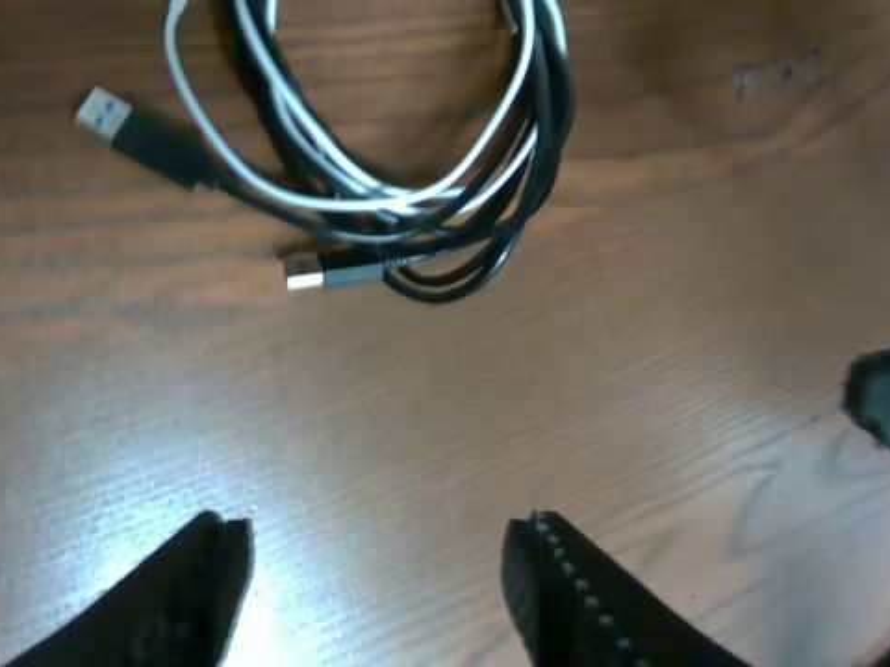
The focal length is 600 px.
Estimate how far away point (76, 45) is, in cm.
18.3
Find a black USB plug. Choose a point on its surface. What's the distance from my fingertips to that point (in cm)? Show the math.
Where the fingertips would meet: pixel (374, 547), depth ≈ 9.5 cm
Black USB plug: pixel (164, 147), depth ≈ 19.3 cm
Ahead = object depth − fingertip depth = 19.3 − 9.5 = 9.8 cm
Right of the fingertips ≈ -6.9 cm
Down from the fingertips ≈ -9.4 cm
Total distance = √(ahead² + right² + down²) = √(9.8² + (-6.9)² + (-9.4)²) = 15.2 cm
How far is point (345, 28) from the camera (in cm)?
21.7
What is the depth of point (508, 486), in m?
0.275
